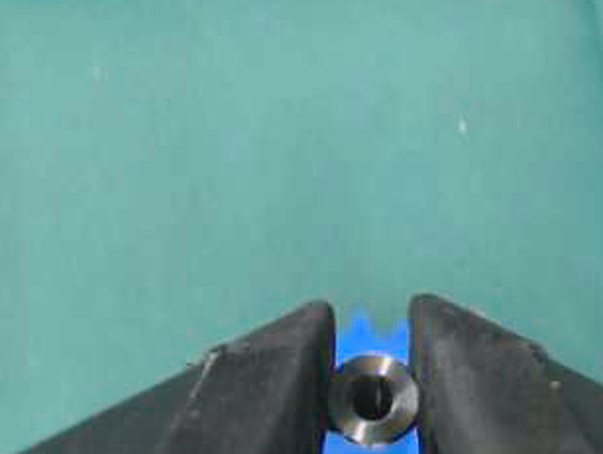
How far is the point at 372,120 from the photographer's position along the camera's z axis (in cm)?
29.8

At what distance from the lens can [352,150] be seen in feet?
0.968

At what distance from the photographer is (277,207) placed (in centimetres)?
29.0

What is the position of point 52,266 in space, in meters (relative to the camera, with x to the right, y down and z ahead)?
(-0.055, 0.009, 0.285)

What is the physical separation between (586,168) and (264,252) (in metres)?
0.077

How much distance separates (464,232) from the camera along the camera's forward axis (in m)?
0.287

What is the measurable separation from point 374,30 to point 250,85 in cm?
3.3

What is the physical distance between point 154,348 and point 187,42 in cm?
7.6

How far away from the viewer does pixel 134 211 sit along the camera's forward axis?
290 mm

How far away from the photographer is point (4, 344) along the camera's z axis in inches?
10.95

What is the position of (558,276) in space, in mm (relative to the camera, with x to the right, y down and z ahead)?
(57, 11, 282)

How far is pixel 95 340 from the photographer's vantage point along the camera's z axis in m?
0.278

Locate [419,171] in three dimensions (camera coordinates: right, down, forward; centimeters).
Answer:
(2.7, -1.3, 29.3)

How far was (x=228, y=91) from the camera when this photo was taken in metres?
0.301

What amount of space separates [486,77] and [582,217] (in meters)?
0.041

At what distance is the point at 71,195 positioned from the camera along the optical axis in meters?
0.292

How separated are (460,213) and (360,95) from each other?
0.037 meters

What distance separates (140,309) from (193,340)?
14mm
